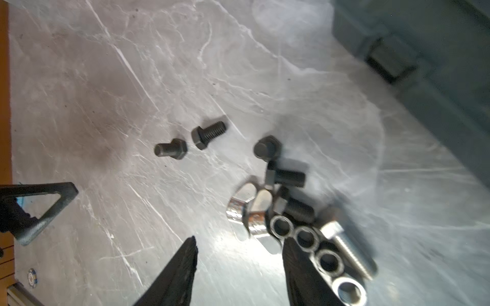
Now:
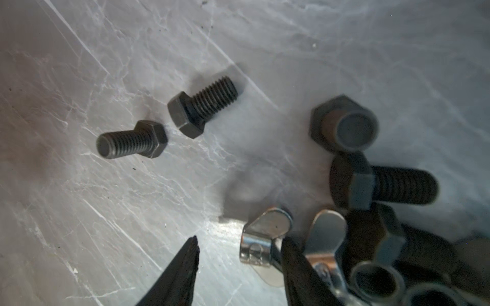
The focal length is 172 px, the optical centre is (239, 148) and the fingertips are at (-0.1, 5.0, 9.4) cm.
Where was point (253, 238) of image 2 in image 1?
[234, 204]
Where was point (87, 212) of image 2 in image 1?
[129, 193]
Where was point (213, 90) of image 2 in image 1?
[214, 126]
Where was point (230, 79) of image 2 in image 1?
[223, 122]
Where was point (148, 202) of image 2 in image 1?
[171, 187]
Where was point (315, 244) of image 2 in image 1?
[257, 206]
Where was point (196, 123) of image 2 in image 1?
[204, 142]
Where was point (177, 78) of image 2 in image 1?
[196, 118]
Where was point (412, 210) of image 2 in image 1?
[302, 193]
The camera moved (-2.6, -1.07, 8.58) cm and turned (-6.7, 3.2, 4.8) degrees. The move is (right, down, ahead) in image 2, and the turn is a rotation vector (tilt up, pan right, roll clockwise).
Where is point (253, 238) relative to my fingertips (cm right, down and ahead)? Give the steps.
Match in image 1: (234, 204)
Lens distortion: small
With the camera's turn undone = (234, 204) rotated by (6.7, -3.2, -4.8) degrees = (228, 183)
Disparity in y = 183 − 238 = -55 px
Pixels from centre = 183 − 148 = 35 px
Depth = (focal length × move down − pixels from centre × move ahead) / disparity = (172 × (-1.07) − 35 × 8.58) / (-55) = (-184.04 − 300.3) / (-55) = -484.34 / (-55) = 8.8 cm
Right of the camera ≈ 0.7 cm
Down from the camera ≈ 4.3 cm
Offset = (right, down, depth) − fingertips = (0.7, 4.3, 8.8) − (-0.1, 5.0, 9.4) = (0.8, -0.7, -0.6) cm
Would the fingertips close on that exact spot? yes
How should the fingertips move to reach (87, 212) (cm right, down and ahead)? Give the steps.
Match in image 1: (129, 193)
Lens distortion: small
With the camera's turn undone = (129, 193) rotated by (6.7, -3.2, -4.8) degrees = (122, 183)
Disparity in x = 122 − 87 = 35 px
Pixels from centre = 122 − 239 = -117 px
Depth = (focal length × move right − pixels from centre × move ahead) / disparity = (172 × (-2.6) − (-117) × 8.58) / 35 = (-447.2 − (-1003.86)) / 35 = 556.66 / 35 = 15.9 cm
Right of the camera ≈ -14.1 cm
Down from the camera ≈ 5.5 cm
Offset = (right, down, depth) − fingertips = (-14.1, 5.5, 15.9) − (-0.1, 5.0, 9.4) = (-14.0, 0.5, 6.5) cm
Would the fingertips close on that exact spot? no
